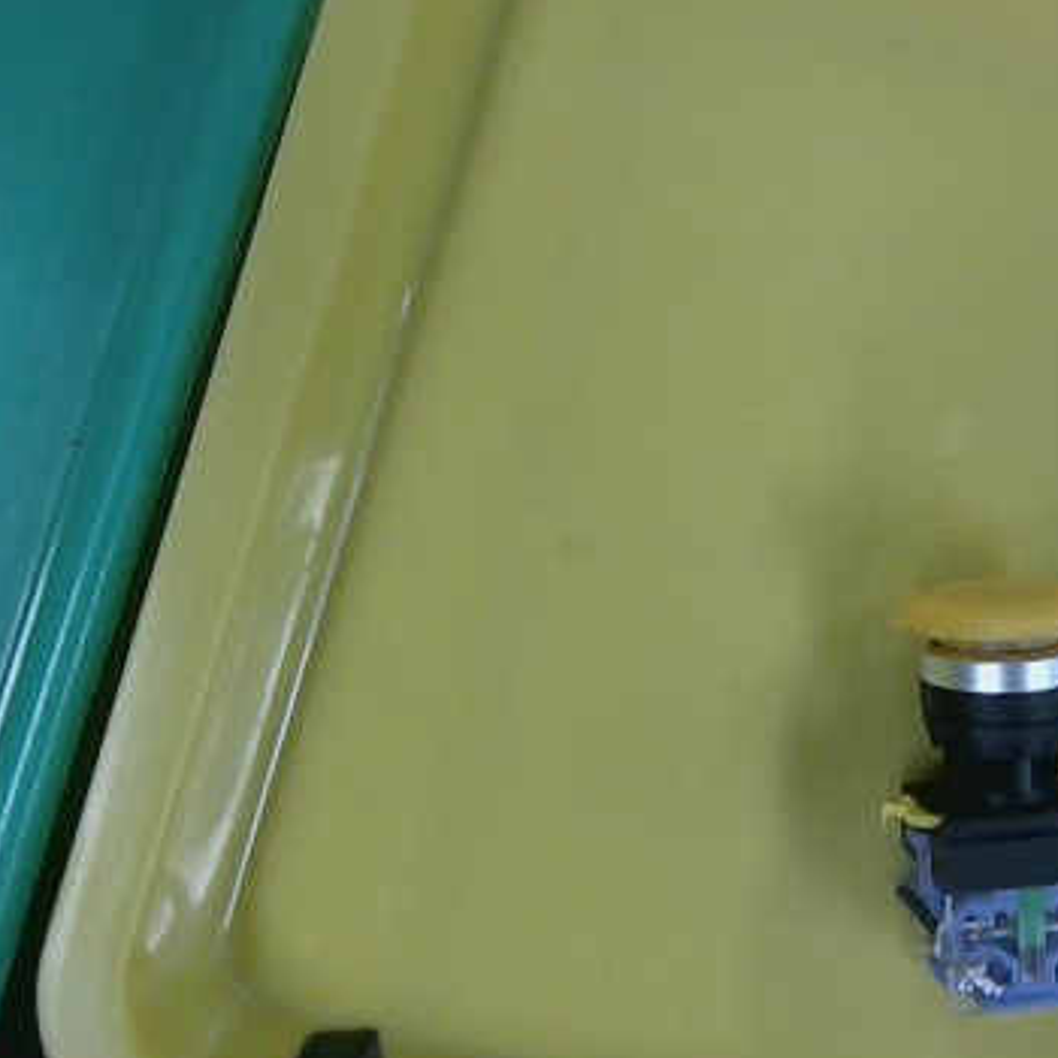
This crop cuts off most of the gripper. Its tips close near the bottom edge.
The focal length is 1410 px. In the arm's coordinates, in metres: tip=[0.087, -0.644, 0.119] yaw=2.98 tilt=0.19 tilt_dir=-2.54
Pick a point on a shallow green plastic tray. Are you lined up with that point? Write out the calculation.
Shallow green plastic tray: pixel (16, 46)
Where the gripper would land: (682, 857)
Error right in the picture ≈ -0.117 m
Error up in the picture ≈ 0.152 m
Picture right, in the arm's axes = (cos(yaw), sin(yaw)) = (cos(2.98), sin(2.98)) = (-0.987, 0.161)
Picture up, in the arm's axes = (-sin(yaw), cos(yaw)) = (-0.161, -0.987)
Move = error right × picture right + error up × picture up = -0.117 × (-0.987, 0.161) + 0.152 × (-0.161, -0.987) = (0.091, -0.169) m
New position = tip + move = (0.087, -0.644) + (0.091, -0.169) = (0.178, -0.813) m
Length of the move = √(0.091² + (-0.169)²) = 0.192 m
Lined up (within 0.02 m)? 0.192 ≥ 0.02, so no
